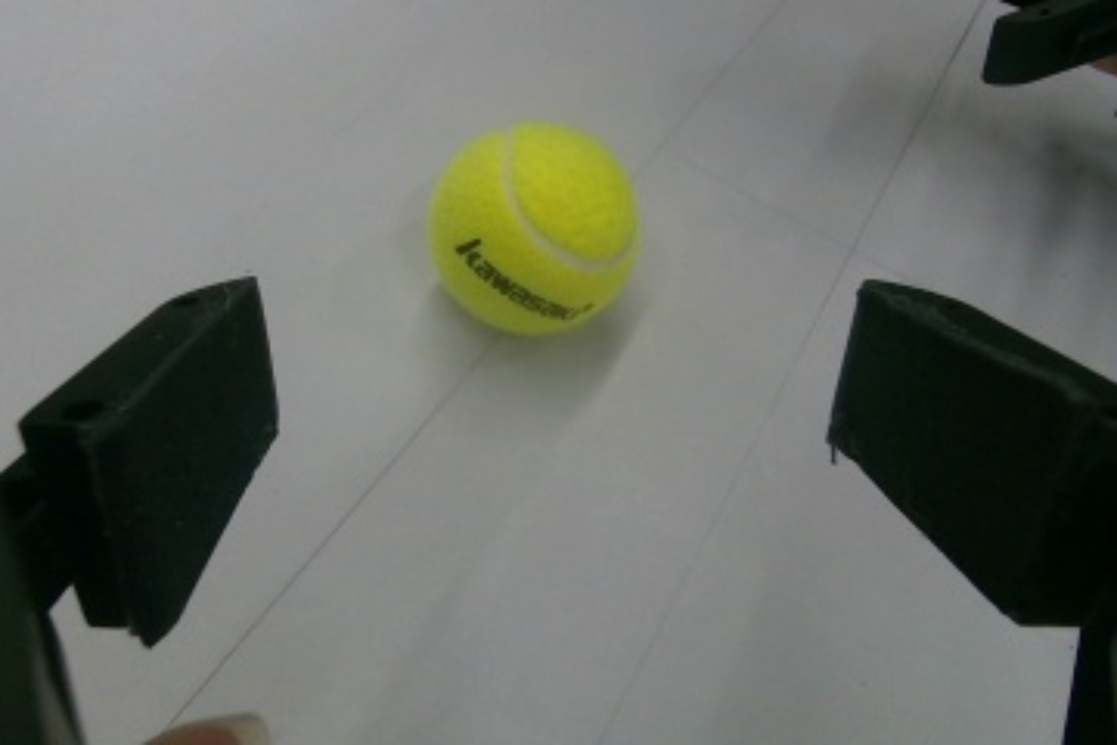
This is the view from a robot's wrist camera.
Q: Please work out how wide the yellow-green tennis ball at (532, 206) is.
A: 6.3 centimetres
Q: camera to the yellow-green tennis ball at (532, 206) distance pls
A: 18.8 centimetres
